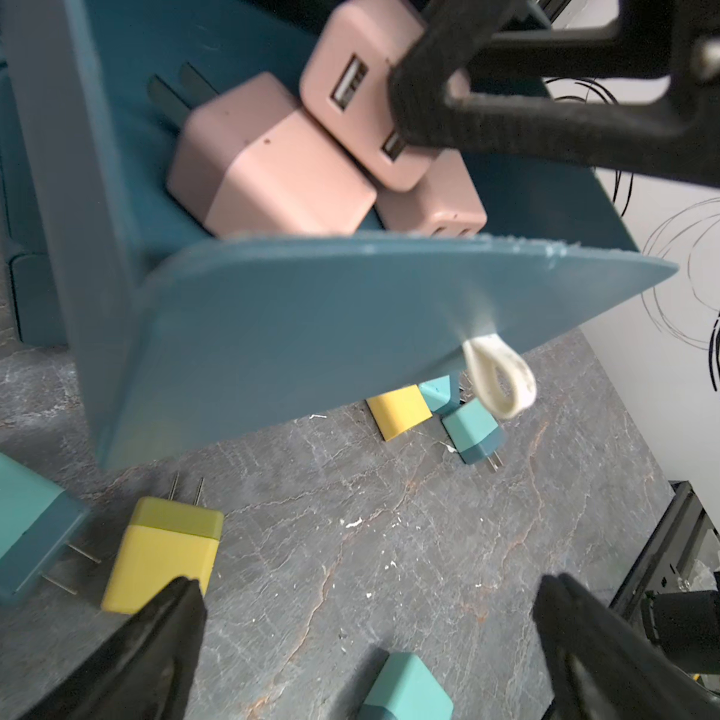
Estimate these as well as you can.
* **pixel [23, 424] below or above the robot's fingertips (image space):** above
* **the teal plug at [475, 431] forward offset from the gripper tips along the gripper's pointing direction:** 9 inches
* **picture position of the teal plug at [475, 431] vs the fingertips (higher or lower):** higher
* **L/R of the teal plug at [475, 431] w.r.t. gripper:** right
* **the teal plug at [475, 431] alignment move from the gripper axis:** 4 inches to the right, then 5 inches down
